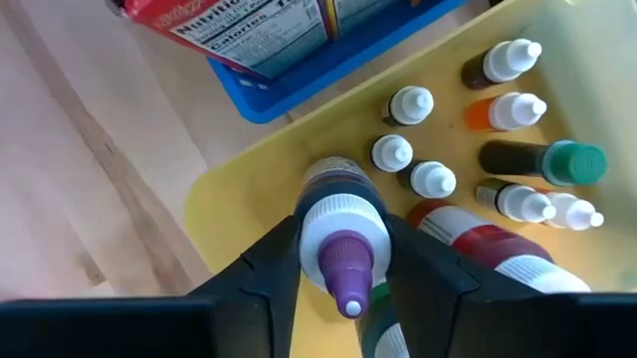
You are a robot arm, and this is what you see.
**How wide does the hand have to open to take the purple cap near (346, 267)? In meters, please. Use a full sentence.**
The width of the purple cap near (346, 267) is 0.012m.

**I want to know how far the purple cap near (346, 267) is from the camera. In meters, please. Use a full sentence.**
Looking through the camera, the purple cap near (346, 267) is about 0.077m away.

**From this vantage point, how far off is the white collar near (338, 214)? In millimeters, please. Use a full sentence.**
The z-distance from the camera to the white collar near (338, 214) is 87mm.

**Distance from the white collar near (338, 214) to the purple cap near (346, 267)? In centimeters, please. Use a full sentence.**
The segment joining the purple cap near (346, 267) and the white collar near (338, 214) has a length of 1.6cm.

